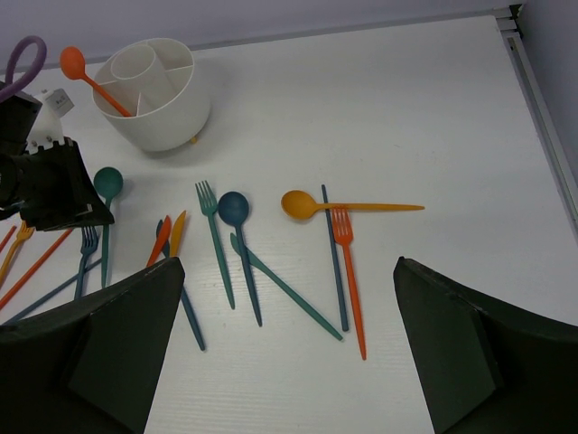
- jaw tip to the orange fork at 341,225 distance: 11.7in
